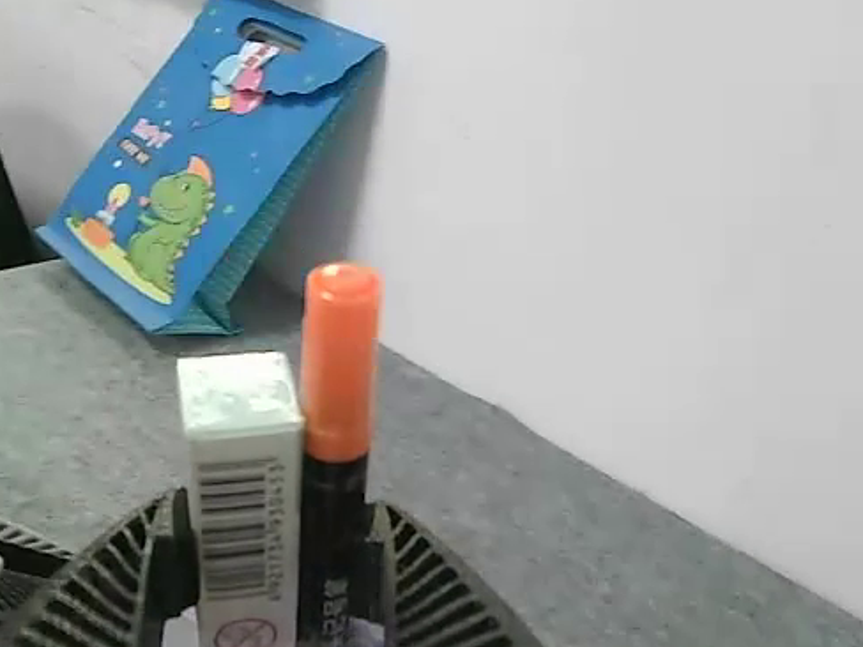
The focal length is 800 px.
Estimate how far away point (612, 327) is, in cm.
50.4
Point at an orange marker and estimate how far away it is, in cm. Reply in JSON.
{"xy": [340, 368], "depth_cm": 10.8}
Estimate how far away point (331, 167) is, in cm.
64.1
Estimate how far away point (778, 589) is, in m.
0.45
